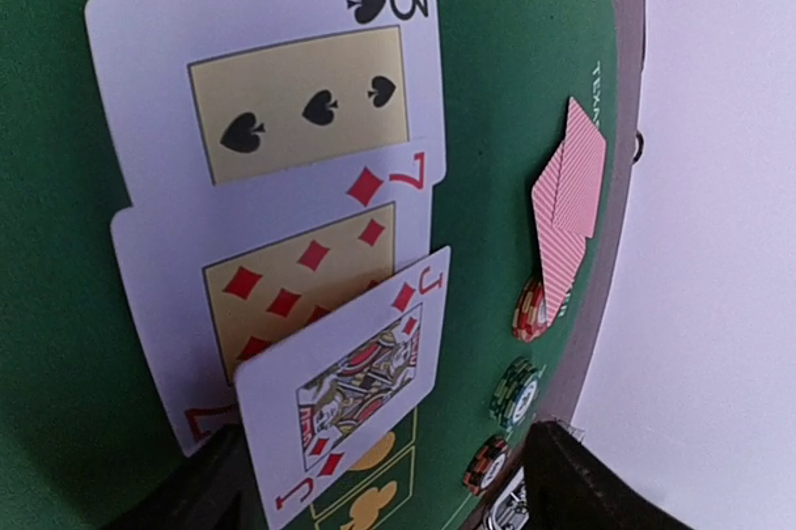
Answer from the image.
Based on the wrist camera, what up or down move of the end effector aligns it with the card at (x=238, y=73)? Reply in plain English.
I'd say 8.0 centimetres up.

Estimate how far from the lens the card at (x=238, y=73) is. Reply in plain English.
Estimated at 7.8 centimetres.

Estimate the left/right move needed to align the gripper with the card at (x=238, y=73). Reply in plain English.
2.9 centimetres to the left, more or less.

